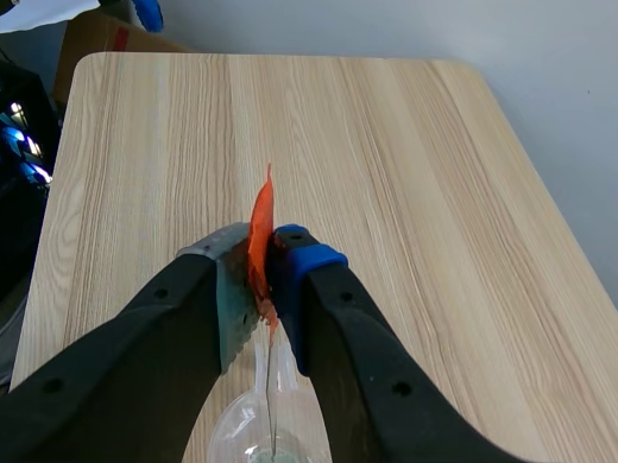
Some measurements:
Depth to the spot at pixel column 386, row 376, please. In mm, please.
Roughly 67 millimeters.

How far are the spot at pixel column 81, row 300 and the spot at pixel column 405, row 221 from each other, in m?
Roughly 0.349 meters in a straight line.

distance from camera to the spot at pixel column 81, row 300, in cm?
43.3 centimeters.

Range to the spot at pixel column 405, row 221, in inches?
Estimated at 21.1 inches.

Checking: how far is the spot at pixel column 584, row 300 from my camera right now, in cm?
Somewhere near 50.2 centimeters.

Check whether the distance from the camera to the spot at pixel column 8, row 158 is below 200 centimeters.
Yep.

